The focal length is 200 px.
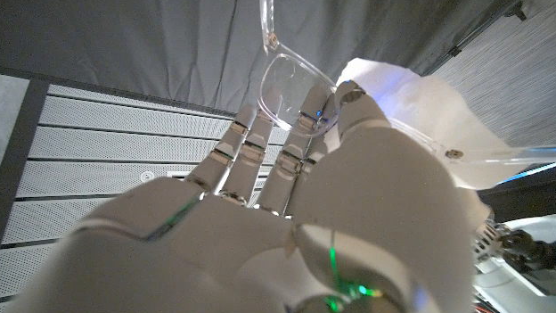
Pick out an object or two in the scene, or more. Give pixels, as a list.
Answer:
- clear-framed glasses (290,78)
- tissue (419,117)

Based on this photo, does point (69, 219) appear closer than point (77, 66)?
No

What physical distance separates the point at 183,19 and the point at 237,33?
0.451ft

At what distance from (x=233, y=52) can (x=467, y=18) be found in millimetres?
764

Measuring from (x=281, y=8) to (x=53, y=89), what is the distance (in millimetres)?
1499

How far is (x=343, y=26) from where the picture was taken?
606 millimetres

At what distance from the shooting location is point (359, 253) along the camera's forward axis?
48 millimetres

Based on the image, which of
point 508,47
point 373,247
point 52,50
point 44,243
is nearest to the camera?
point 373,247

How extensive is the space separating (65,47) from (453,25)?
3.841 feet

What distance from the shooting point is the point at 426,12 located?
616mm

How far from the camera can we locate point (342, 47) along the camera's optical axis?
0.667 metres

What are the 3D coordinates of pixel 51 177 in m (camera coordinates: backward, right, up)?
(-1.043, -1.185, -0.101)

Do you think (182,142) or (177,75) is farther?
(182,142)

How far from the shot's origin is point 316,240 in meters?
0.053

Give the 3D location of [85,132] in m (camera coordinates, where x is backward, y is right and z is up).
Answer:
(-1.195, -1.150, 0.130)

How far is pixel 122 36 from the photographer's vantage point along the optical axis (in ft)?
1.779

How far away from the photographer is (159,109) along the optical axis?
1.447 metres

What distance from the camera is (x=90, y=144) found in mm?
1187
